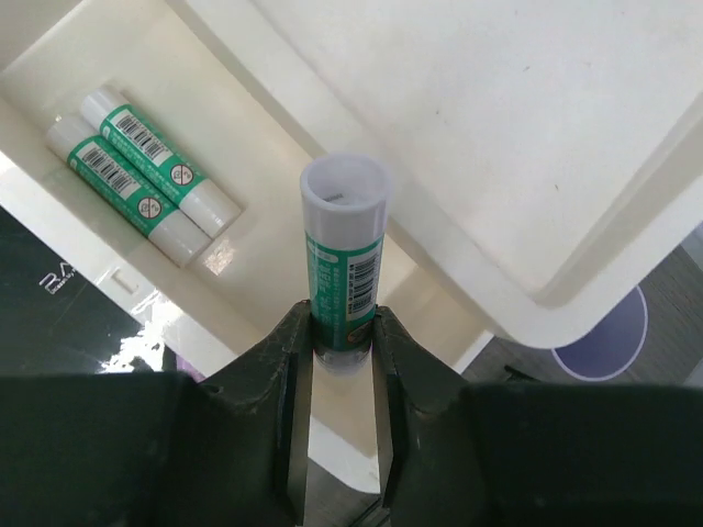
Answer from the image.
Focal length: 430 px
From this vantage point, how far off is the spot at pixel (x=333, y=182)?
A: 18.3 centimeters
B: 9.5 centimeters
Answer: B
Compute the depth of the spot at pixel (x=458, y=18) in camera coordinates.
A: 7.3 centimeters
B: 15.9 centimeters
Answer: B
The spot at pixel (x=568, y=69) nearer to the lens than the spot at pixel (x=526, y=359)?
A: Yes
B: No
Answer: A
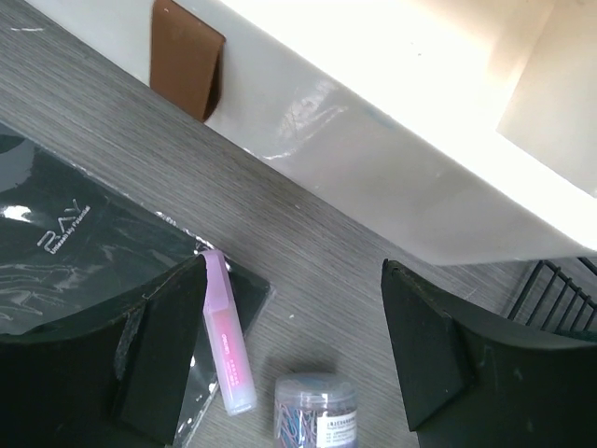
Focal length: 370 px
From this vantage point, how far off is the spot at pixel (x=79, y=166)?
A: 27.7 centimeters
B: 13.6 centimeters
Answer: A
Compute the depth of the spot at pixel (x=397, y=315) in camera coordinates.
A: 28.6 centimeters
B: 18.9 centimeters
C: 8.3 centimeters
D: 12.5 centimeters
Answer: D
The spot at pixel (x=120, y=15) nearer to the lens than the spot at pixel (x=476, y=23)?
A: No
B: Yes
Answer: B
